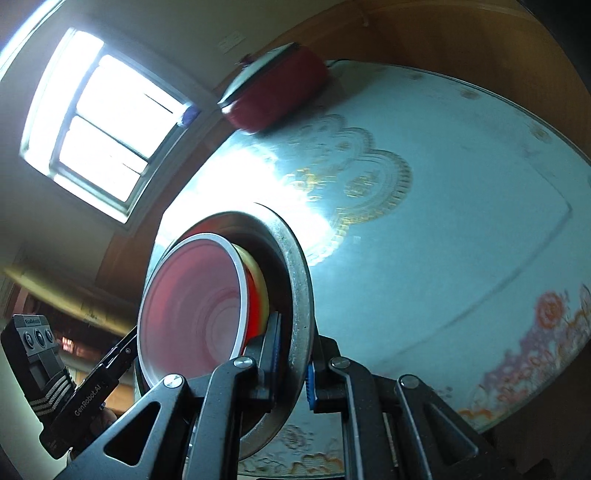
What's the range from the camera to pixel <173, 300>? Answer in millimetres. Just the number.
167
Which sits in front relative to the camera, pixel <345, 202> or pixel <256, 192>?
pixel <345, 202>
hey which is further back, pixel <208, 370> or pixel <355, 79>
pixel <355, 79>
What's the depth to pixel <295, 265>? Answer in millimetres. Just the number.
109
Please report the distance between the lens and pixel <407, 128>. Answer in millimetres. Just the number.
243
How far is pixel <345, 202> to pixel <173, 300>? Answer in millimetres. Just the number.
211
